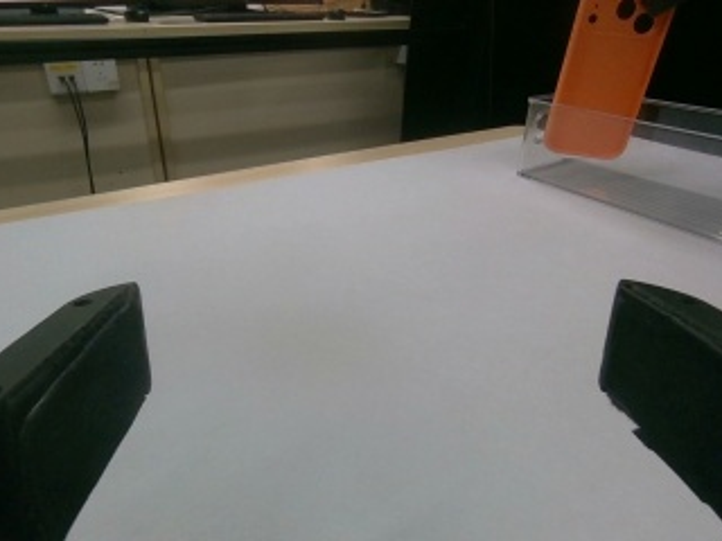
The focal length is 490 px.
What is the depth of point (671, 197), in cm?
37.9
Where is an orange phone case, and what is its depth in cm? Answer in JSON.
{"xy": [614, 43], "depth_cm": 42.6}
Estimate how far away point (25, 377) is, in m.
0.064
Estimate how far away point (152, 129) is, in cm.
143.0
